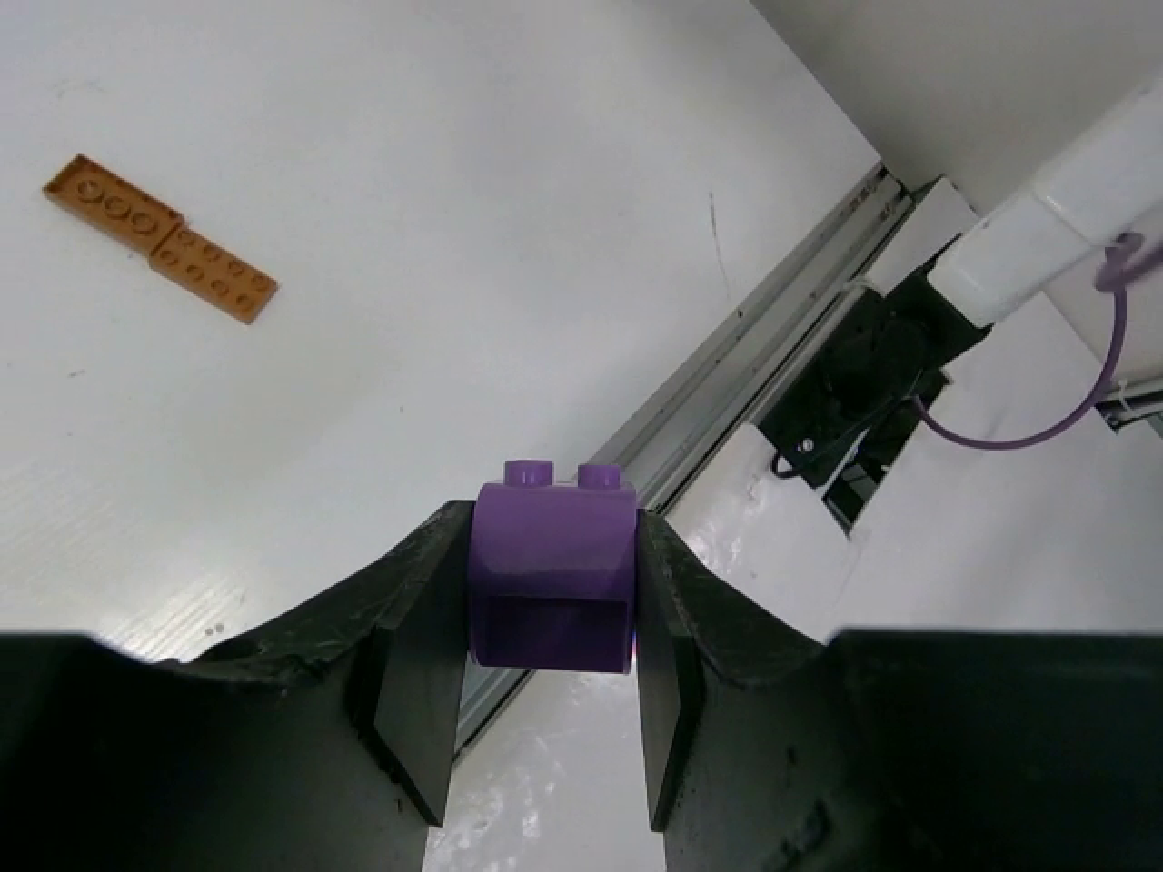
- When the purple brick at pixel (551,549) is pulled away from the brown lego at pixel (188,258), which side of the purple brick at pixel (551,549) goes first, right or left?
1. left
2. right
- 2
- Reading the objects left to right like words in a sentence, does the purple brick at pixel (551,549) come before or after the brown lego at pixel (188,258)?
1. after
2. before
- 1
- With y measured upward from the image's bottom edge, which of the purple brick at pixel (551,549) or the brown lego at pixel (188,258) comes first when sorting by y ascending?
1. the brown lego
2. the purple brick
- 2
